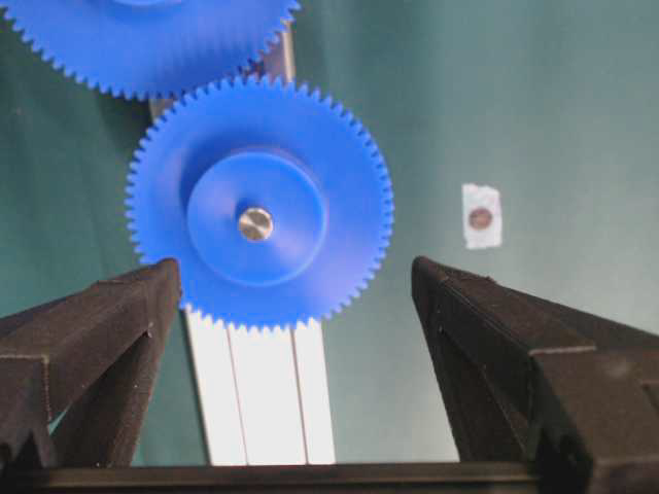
Q: Give me the range from the camera to the surface at (x=325, y=198).
A: 24.1 centimetres.
Q: How far is the surface at (x=615, y=391) from where the picture was taken?
A: 8.8 centimetres.
Q: Report the depth value at the surface at (x=489, y=59).
A: 29.5 centimetres.
Q: Tell me the distance between the camera and the surface at (x=389, y=137).
A: 30.8 centimetres.
Q: Looking at this photo, what's the depth of the surface at (x=280, y=349)?
A: 32.8 centimetres.
Q: Give me the range from the camera to the surface at (x=460, y=321).
A: 12.5 centimetres.
Q: How far is the surface at (x=155, y=337) away from the surface at (x=489, y=59)?
A: 21.4 centimetres.
Q: If you stretched a string from the surface at (x=615, y=391) straight to the surface at (x=460, y=321), how long would it be?
A: 3.9 centimetres.
